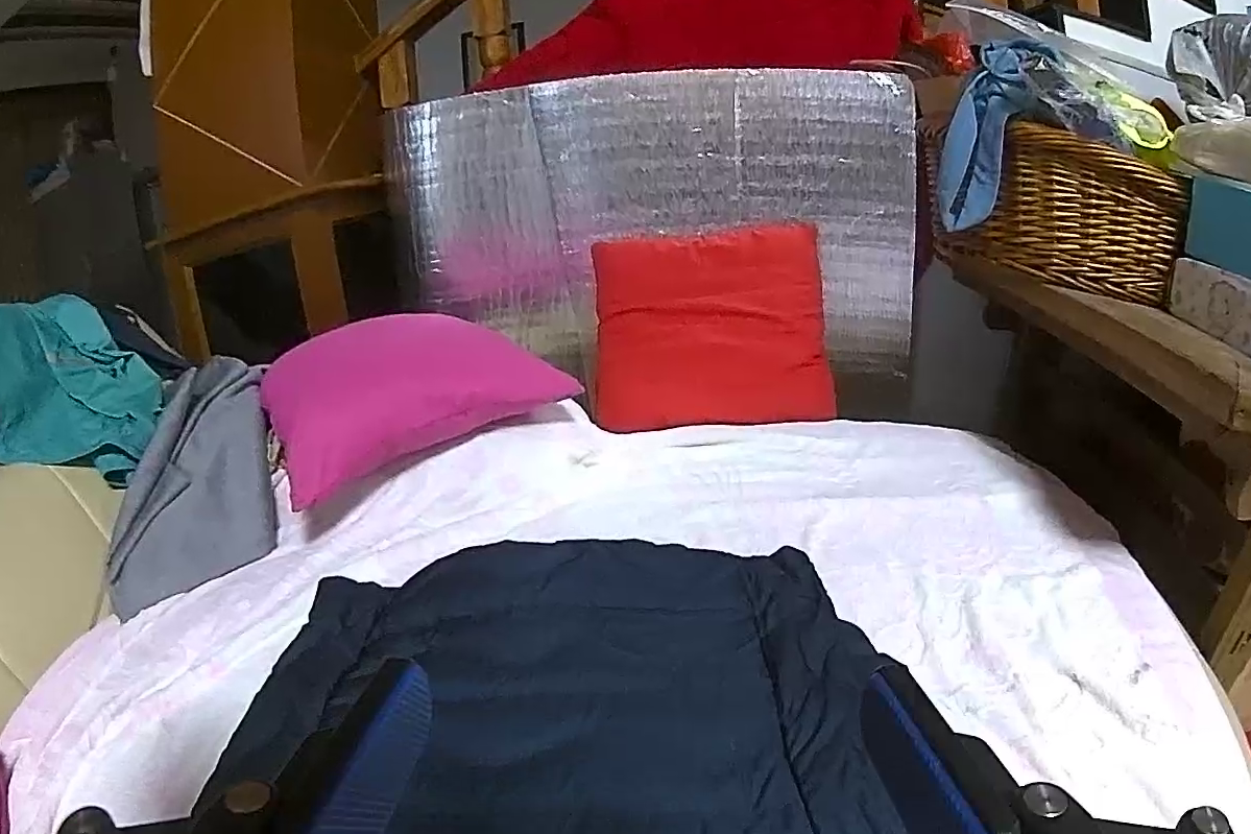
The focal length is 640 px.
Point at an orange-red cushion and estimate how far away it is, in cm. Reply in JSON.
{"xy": [712, 327], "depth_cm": 101.7}
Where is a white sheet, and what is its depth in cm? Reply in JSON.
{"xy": [967, 563], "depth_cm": 58.2}
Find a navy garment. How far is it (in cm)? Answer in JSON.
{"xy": [648, 718], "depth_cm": 38.9}
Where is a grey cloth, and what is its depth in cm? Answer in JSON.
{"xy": [196, 515], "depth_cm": 69.6}
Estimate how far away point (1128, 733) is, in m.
0.371
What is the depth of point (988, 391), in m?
1.158
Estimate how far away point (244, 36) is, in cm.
75.5
